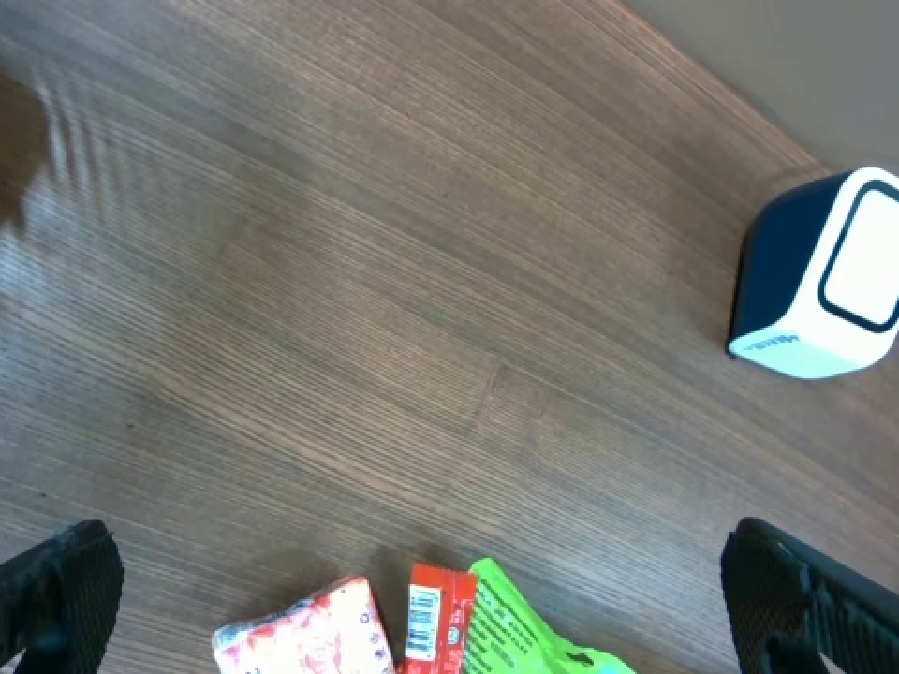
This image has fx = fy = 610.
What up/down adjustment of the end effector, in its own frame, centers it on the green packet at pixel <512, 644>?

Down by 8.2 in

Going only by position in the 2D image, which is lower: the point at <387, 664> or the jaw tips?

The point at <387, 664>

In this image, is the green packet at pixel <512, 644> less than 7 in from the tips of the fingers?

No

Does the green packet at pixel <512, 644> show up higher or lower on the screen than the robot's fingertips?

Lower

